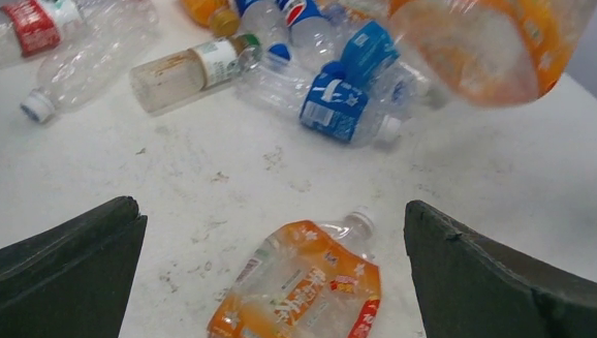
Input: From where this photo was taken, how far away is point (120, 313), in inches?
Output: Roughly 5.1in.
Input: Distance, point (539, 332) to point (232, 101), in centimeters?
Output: Roughly 52.9cm.
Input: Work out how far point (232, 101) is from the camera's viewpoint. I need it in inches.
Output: Roughly 22.5in.
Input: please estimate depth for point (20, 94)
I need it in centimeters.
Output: Roughly 52.5cm.
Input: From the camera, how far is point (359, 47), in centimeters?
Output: Roughly 59.2cm.
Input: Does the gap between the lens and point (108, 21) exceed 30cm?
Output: Yes.
